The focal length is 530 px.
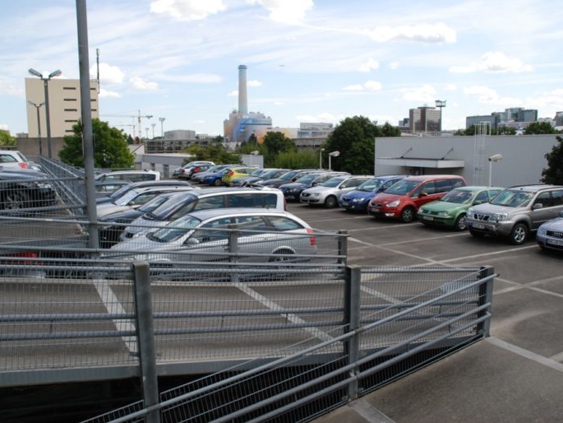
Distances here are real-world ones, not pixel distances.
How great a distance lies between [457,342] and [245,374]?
354 cm

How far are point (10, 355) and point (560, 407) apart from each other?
5.34 meters

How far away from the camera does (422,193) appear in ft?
66.6

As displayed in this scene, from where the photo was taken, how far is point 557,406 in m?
5.37

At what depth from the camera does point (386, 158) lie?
42.6 meters

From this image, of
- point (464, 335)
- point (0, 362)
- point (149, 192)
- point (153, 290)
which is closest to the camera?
point (0, 362)

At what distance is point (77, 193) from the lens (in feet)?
39.3

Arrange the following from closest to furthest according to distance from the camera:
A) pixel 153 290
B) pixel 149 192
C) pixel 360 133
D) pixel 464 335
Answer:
pixel 153 290
pixel 464 335
pixel 149 192
pixel 360 133

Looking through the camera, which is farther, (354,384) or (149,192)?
(149,192)

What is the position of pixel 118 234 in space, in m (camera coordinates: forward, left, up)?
(10.27, 3.16, -0.44)

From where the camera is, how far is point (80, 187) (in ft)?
39.7

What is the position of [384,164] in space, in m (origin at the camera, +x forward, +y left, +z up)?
(42.98, -8.41, 3.87)

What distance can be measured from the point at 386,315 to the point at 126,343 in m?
3.11

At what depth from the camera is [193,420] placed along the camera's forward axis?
202 inches

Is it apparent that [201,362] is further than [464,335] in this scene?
No

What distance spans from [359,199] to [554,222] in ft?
30.3

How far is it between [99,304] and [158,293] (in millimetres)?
645

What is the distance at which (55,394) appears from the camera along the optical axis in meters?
5.96

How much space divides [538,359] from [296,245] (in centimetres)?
399

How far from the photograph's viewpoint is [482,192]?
1874 centimetres

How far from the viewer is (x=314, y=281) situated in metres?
5.91

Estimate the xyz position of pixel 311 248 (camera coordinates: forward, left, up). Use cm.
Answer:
(907, -53, -65)

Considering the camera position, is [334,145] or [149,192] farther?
[334,145]
